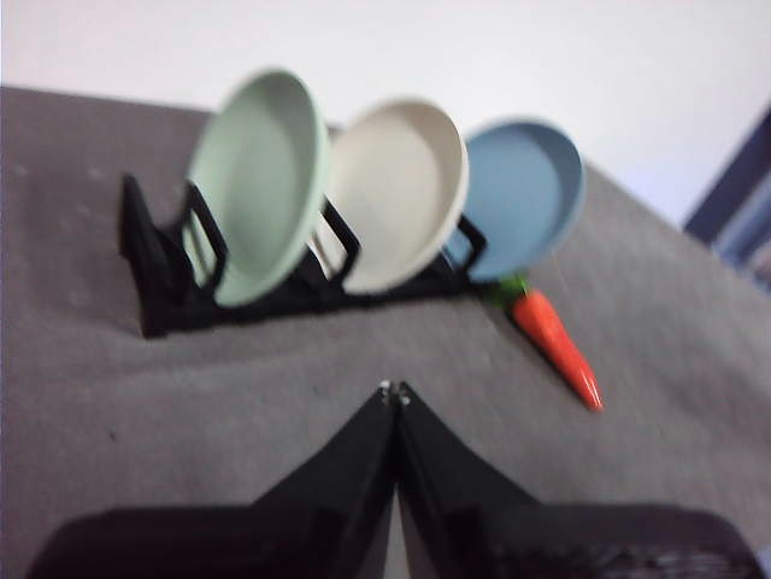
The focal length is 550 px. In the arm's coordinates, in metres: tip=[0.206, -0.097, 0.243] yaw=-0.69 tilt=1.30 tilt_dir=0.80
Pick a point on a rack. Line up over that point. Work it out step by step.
Rack: at (175, 304)
Going straight down, the gripper lands: below the image
Offset right in the image: about -0.119 m
Offset up in the image: about 0.256 m
Image right, in the arm's axes = (cos(yaw), sin(yaw)) = (cos(-0.69), sin(-0.69)) = (0.771, -0.637)
Image up, in the arm's axes = (-sin(yaw), cos(yaw)) = (0.637, 0.771)
Move = offset right * image right + offset up * image up = -0.119 * (0.771, -0.637) + 0.256 * (0.637, 0.771) = (0.071, 0.273) m
Goal = tip + move = (0.206, -0.097) + (0.071, 0.273) = (0.277, 0.176) m
Distance to move = sqrt(0.071^2 + 0.273^2) = 0.282 m
Lined up already (within 0.02 m)? 0.282 >= 0.02, so no
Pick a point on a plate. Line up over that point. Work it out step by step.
Plate: at (260, 159)
Going straight down, the gripper lands: below the image
Offset right in the image: about -0.084 m
Offset up in the image: about 0.353 m
Image right, in the arm's axes = (cos(yaw), sin(yaw)) = (cos(-0.69), sin(-0.69)) = (0.771, -0.637)
Image up, in the arm's axes = (-sin(yaw), cos(yaw)) = (0.637, 0.771)
Move = offset right * image right + offset up * image up = -0.084 * (0.771, -0.637) + 0.353 * (0.637, 0.771) = (0.160, 0.326) m
Goal = tip + move = (0.206, -0.097) + (0.160, 0.326) = (0.366, 0.229) m
Distance to move = sqrt(0.160^2 + 0.326^2) = 0.363 m
Lined up already (within 0.02 m)? 0.363 >= 0.02, so no
